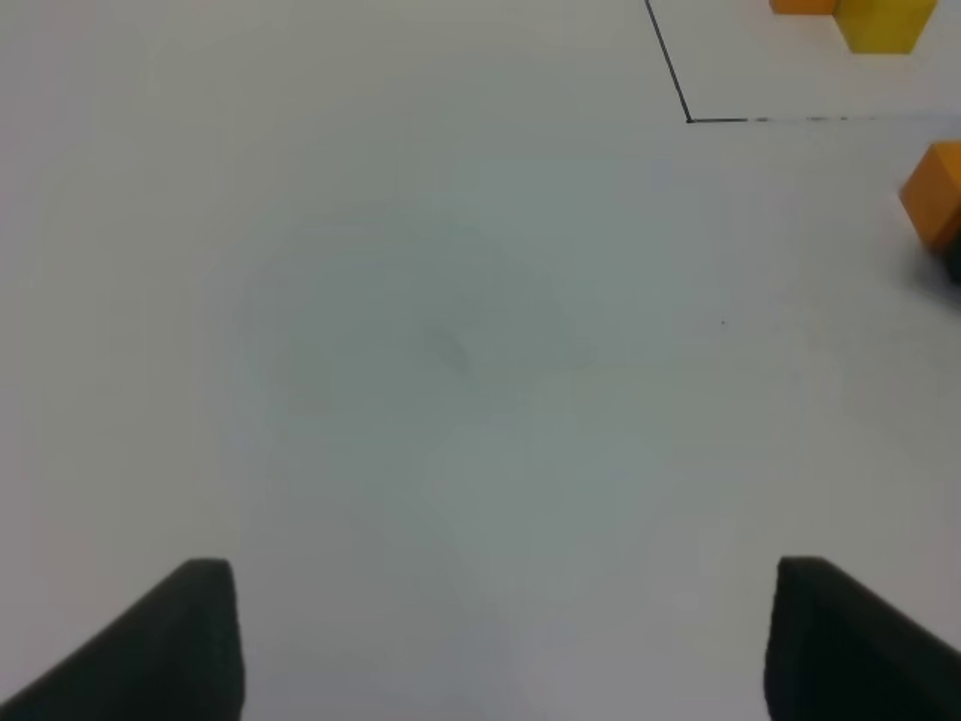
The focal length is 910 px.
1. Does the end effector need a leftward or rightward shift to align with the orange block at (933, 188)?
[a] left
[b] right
[b] right
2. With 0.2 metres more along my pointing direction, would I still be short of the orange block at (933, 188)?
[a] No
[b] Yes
[b] Yes
